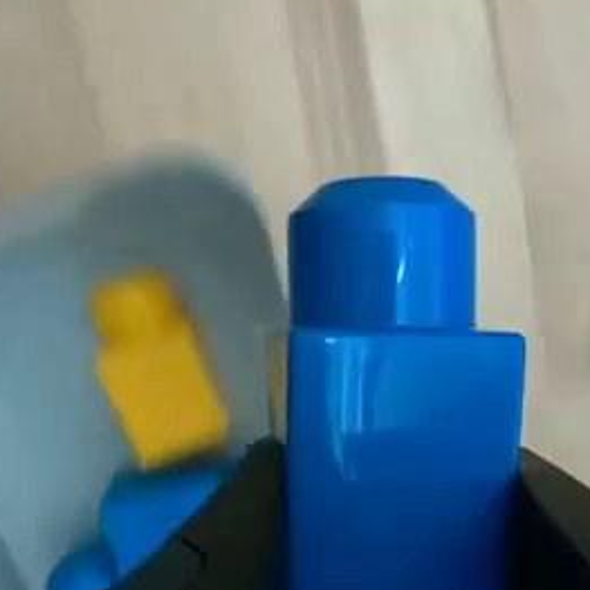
Input: To be centred horizontally in the shot, must the yellow block at <153, 371> move to the right or to the left? Return JSON.
Output: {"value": "right"}
Input: To put the yellow block at <153, 371> where the blue block at <402, 380> is, should it go right or left in the photo? Return JSON.
Output: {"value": "right"}
Input: Judging by depth from the camera, is the blue block at <402, 380> closer or farther than the yellow block at <153, 371>? Return JSON.
Output: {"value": "closer"}
